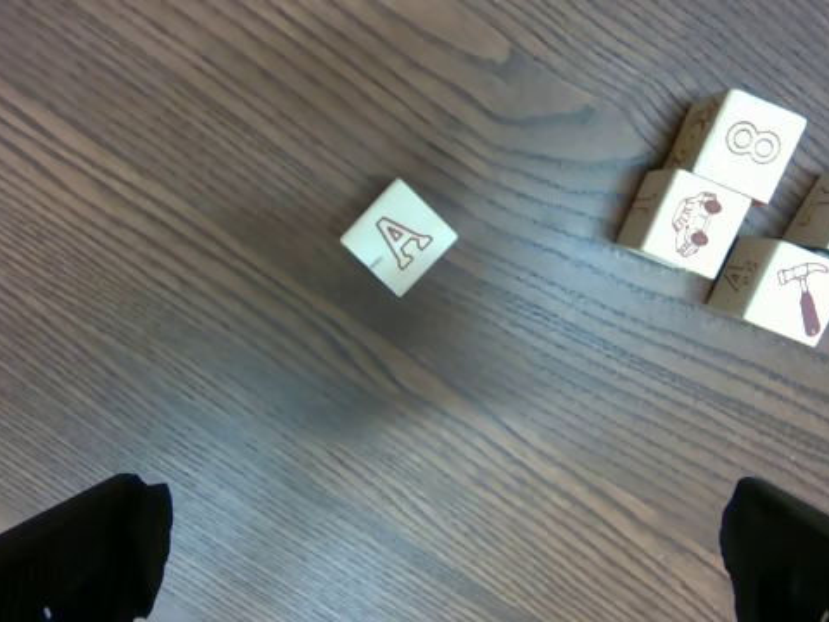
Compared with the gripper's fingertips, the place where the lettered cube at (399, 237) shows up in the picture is higher.
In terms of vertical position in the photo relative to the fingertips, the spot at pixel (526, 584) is further down.
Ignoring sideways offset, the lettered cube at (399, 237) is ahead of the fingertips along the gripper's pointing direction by 11 centimeters.
